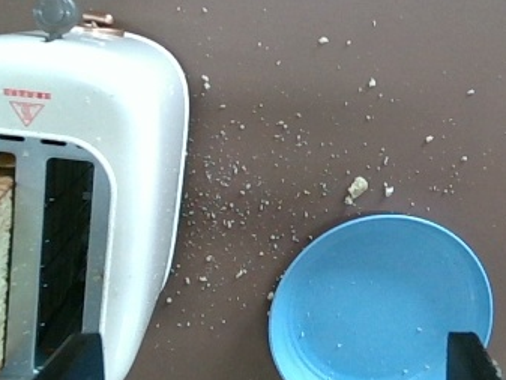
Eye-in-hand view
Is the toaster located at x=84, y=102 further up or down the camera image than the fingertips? up
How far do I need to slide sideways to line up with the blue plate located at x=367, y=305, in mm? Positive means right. 57
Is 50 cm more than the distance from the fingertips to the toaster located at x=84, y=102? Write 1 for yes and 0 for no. 1
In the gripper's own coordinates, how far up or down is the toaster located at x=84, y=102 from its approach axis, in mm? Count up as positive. 61
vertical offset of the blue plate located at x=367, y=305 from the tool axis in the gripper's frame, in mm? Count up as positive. -129
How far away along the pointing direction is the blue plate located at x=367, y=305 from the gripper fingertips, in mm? 344
